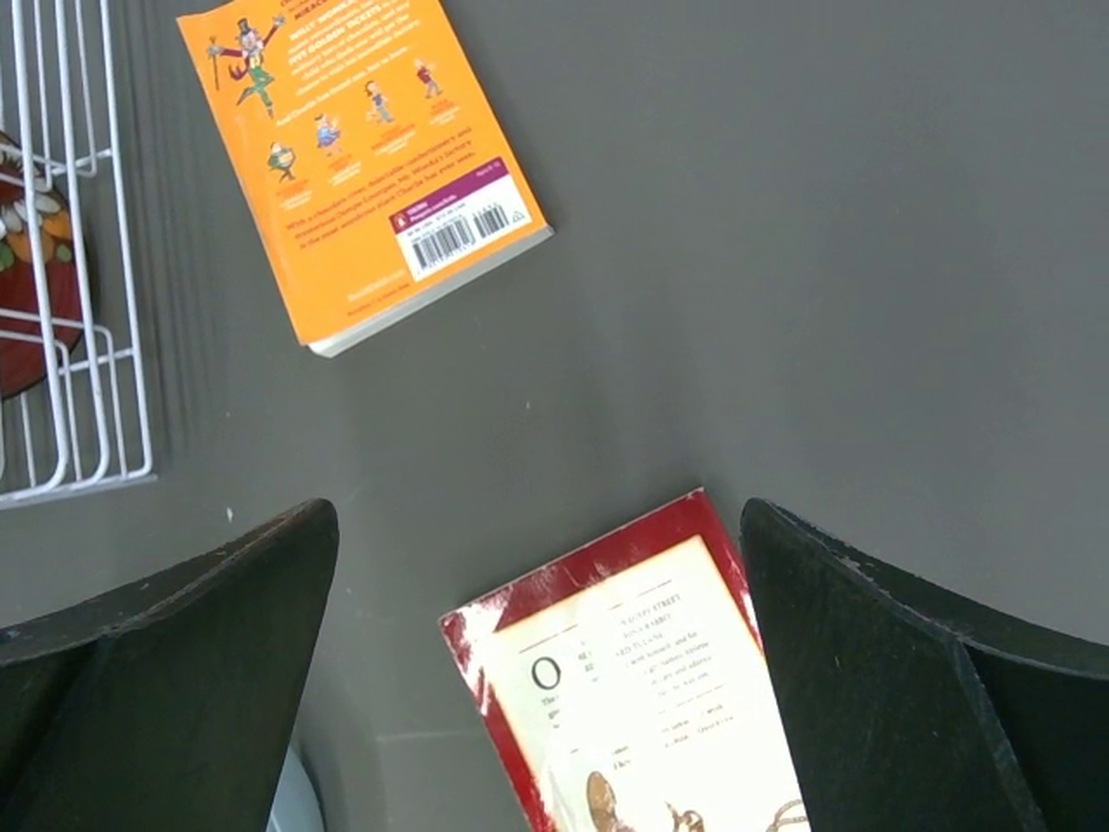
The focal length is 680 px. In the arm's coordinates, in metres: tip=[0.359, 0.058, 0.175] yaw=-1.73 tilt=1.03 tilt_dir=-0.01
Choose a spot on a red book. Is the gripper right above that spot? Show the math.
Red book: at (642, 695)
Spot straight below the gripper: (629, 517)
Gap right in the image ≈ 0.006 m
Gap up in the image ≈ -0.073 m
Image right, in the arm's axes = (cos(yaw), sin(yaw)) = (cos(-1.73), sin(-1.73)) = (-0.159, -0.987)
Image up, in the arm's axes = (-sin(yaw), cos(yaw)) = (0.987, -0.159)
Move = gap right · image right + gap up · image up = 0.006 · (-0.159, -0.987) + (-0.073) · (0.987, -0.159) = (-0.073, 0.006) m
Target = tip + move = (0.359, 0.058) + (-0.073, 0.006) = (0.286, 0.064) m
Length of the move = √((-0.073)² + 0.006²) = 0.073 m
Lined up (within 0.02 m)? 0.073 ≥ 0.02, so no
